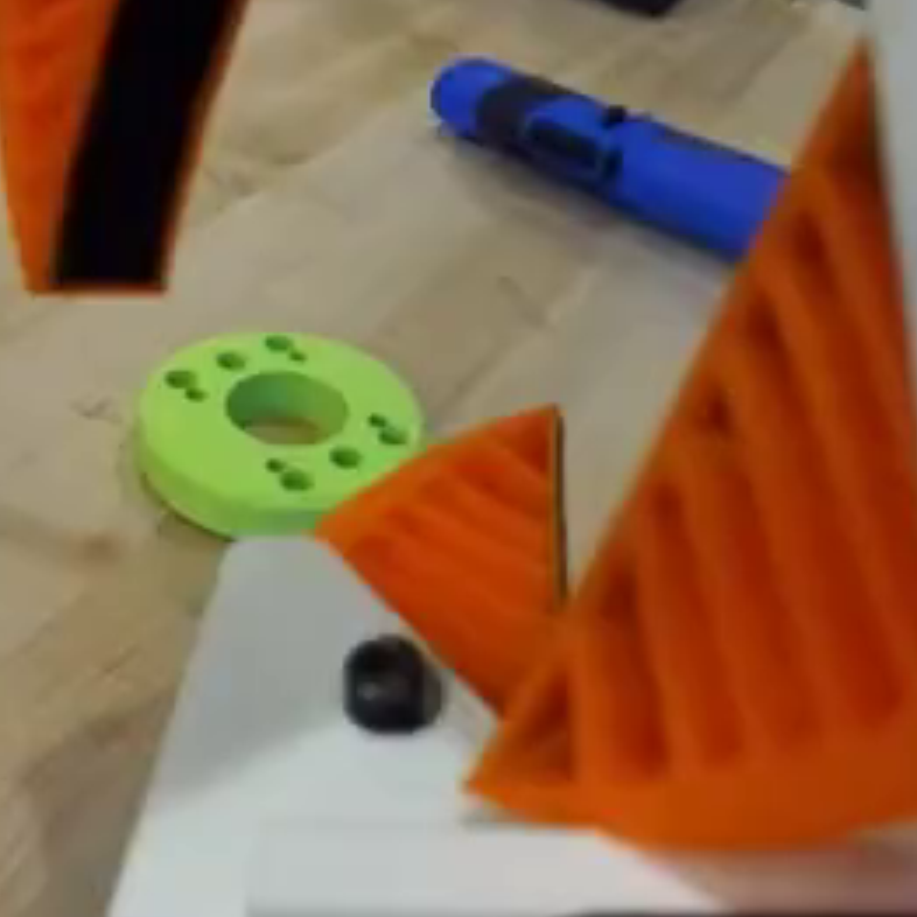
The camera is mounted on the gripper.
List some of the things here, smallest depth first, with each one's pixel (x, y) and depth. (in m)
1. green plastic ring: [236, 432], 0.385 m
2. blue flashlight: [649, 169], 0.572 m

